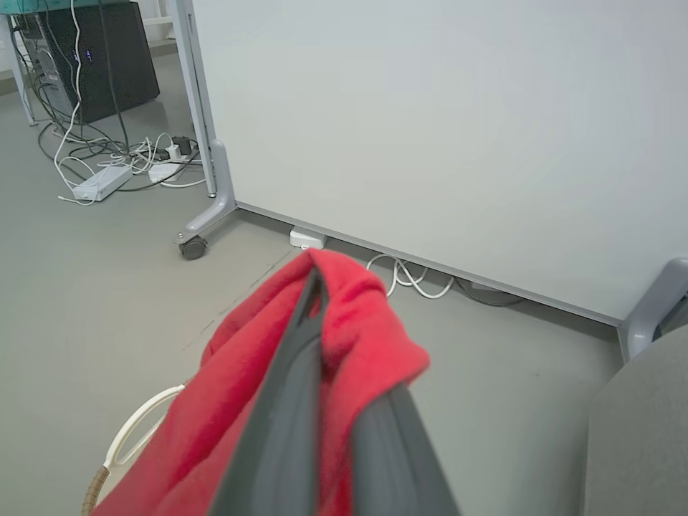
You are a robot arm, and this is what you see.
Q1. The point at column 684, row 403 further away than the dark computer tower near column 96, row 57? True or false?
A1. false

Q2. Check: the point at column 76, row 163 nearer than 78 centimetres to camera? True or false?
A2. false

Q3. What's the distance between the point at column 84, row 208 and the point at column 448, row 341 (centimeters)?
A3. roughly 108.0 centimetres

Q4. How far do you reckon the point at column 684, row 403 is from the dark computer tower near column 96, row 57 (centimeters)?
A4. roughly 200.8 centimetres

